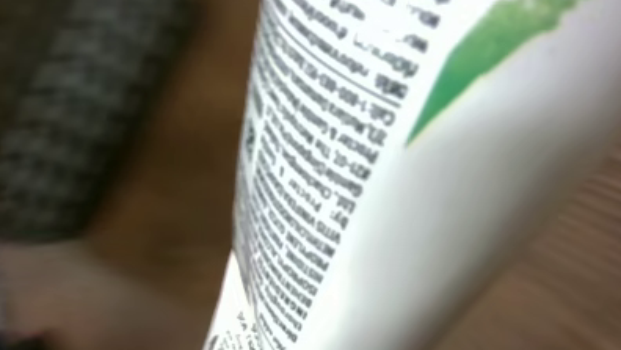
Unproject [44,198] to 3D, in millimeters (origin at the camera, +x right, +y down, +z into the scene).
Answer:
(-281, 25, 531)

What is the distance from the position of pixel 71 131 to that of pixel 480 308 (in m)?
0.43

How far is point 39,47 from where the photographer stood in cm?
46.7

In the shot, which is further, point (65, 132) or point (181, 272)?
point (65, 132)

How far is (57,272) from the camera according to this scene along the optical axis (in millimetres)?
593

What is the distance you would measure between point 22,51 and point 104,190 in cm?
18.2

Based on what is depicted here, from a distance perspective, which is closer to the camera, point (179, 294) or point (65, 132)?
point (179, 294)

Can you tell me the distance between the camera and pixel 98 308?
1.722 feet

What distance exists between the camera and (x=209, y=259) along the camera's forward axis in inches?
18.04

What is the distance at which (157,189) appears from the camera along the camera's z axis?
537 mm

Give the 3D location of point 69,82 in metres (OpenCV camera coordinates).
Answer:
(-0.236, -0.090, 0.500)

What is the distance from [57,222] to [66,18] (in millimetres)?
219

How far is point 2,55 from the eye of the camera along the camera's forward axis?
446 millimetres

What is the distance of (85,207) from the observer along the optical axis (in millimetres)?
576

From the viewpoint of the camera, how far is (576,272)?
0.952 ft

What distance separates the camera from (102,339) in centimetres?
50.4

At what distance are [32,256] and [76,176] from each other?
0.17 meters

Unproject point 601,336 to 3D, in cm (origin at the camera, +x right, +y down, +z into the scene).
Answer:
(15.8, 8.8, 27.2)

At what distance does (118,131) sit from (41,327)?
0.25 metres

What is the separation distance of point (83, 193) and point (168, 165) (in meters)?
0.11
